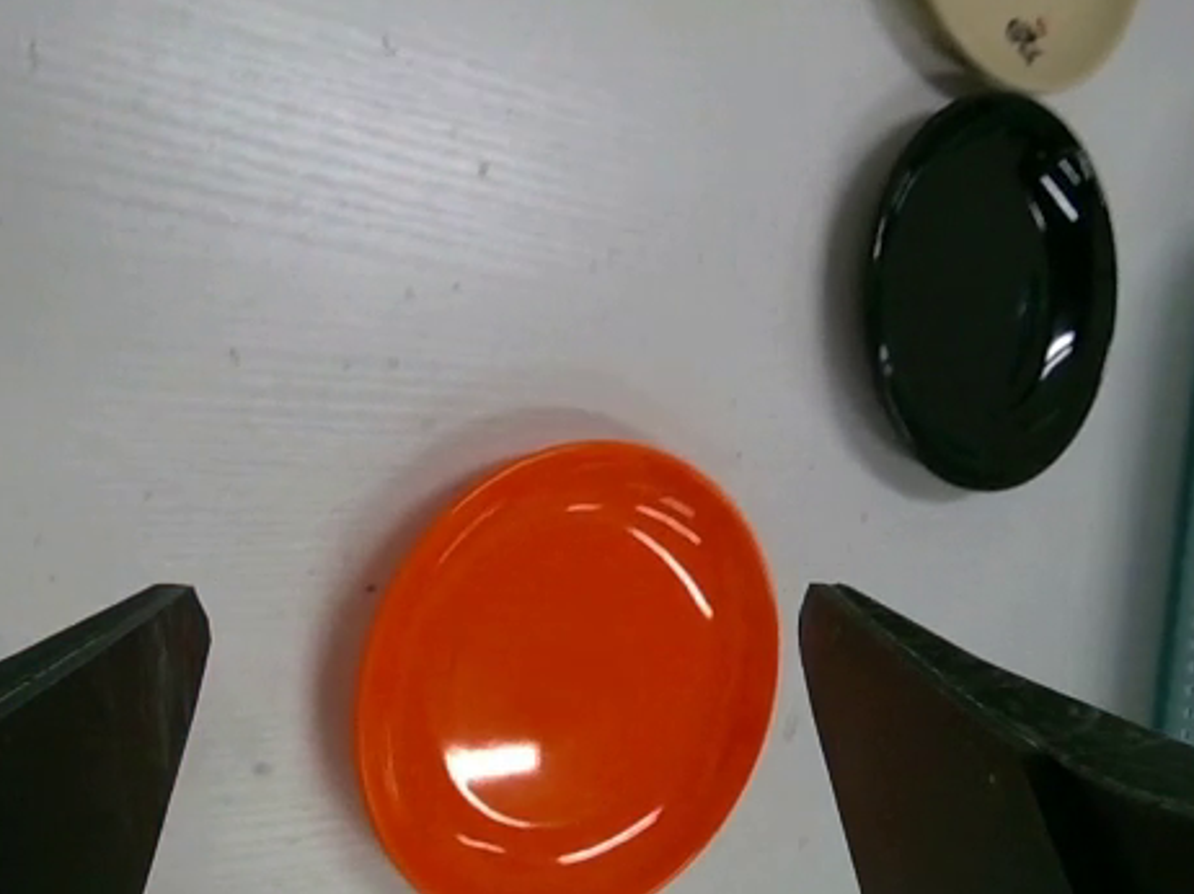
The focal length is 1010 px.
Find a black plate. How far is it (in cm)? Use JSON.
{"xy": [991, 254], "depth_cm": 39.0}
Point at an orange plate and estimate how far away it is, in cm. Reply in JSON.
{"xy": [567, 686], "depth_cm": 31.3}
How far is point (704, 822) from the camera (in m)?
0.338
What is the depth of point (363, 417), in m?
0.276
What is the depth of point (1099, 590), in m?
0.467
